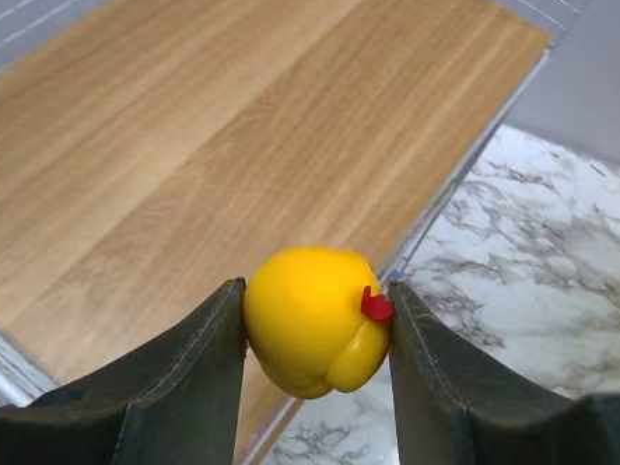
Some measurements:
From where this photo was taken, how far away is pixel x=470, y=86 in cm? A rough figure will do. Number only. Answer: 28
Find the distance between pixel x=251, y=165 and the camera. Give it in cm. A rough figure will do. Number only. Answer: 24
From this vantage point, how far off is pixel x=228, y=297 in cm? A rough figure will do. Number only. Answer: 13
How much distance separates the camera from pixel x=185, y=251 in cm? A rough figure will do. Number only. Answer: 22
I want to know how far pixel x=149, y=370 is from pixel x=470, y=86. Give it in cm. A rough figure will do. Number only. Answer: 24
what depth is pixel x=18, y=205 at
Give it in cm. A rough figure will do. Number only. Answer: 23
